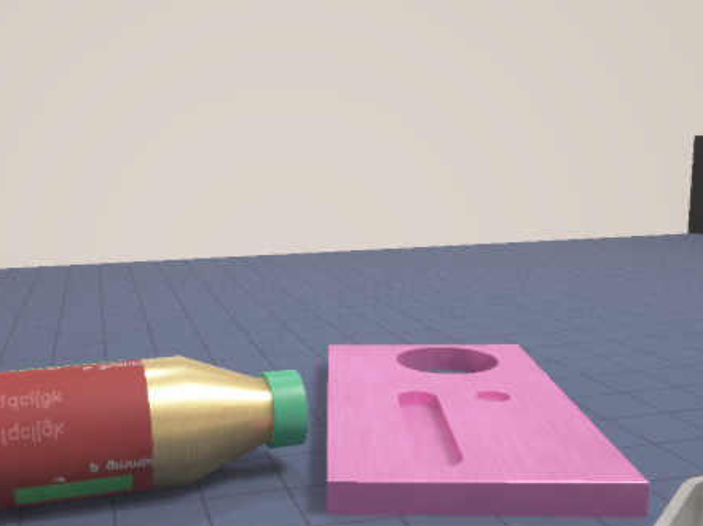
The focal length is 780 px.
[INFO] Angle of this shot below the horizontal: 8 degrees
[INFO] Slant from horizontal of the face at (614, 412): 0 degrees
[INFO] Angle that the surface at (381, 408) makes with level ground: 0 degrees
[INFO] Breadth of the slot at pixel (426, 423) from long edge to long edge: 0.7 inches
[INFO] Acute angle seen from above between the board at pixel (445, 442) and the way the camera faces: 1 degree
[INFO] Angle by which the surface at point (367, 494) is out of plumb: 0 degrees
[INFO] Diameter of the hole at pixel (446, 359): 2.1 inches
